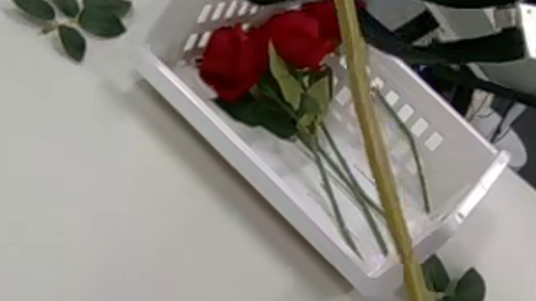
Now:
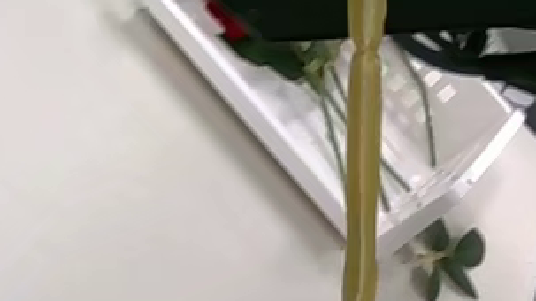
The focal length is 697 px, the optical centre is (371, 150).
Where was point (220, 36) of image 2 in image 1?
[214, 100]
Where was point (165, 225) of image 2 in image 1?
[172, 275]
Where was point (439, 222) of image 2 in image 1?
[435, 258]
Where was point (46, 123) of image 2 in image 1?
[55, 185]
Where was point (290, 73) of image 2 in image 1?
[283, 132]
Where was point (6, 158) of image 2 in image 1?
[19, 218]
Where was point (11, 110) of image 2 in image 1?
[22, 174]
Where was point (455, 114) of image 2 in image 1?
[443, 160]
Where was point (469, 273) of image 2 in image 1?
out of view
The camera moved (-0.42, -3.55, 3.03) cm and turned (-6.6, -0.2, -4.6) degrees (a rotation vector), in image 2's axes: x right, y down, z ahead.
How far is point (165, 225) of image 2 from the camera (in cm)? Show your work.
In image 1: (172, 275)
Lens distortion: small
With the camera's turn undone = (172, 275) rotated by (6.6, 0.2, 4.6) degrees = (171, 178)
Disparity in y = 178 - 225 = -47 px
Pixels from centre = 178 - 150 = 28 px
Depth = (focal length × move down - pixels from centre × move ahead) / disparity = (697 × (-3.55) - 28 × 3.03) / (-47) = (-2474.35 - 84.84) / (-47) = -2559.19 / (-47) = 54.5 cm
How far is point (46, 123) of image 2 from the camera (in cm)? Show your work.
In image 1: (55, 185)
Lens distortion: small
With the camera's turn undone = (55, 185) rotated by (6.6, 0.2, 4.6) degrees = (58, 79)
Disparity in y = 79 - 123 = -44 px
Pixels from centre = 79 - 150 = -71 px
Depth = (focal length × move down - pixels from centre × move ahead) / disparity = (697 × (-3.55) - (-71) × 3.03) / (-44) = (-2474.35 - (-215.13)) / (-44) = -2259.22 / (-44) = 51.3 cm
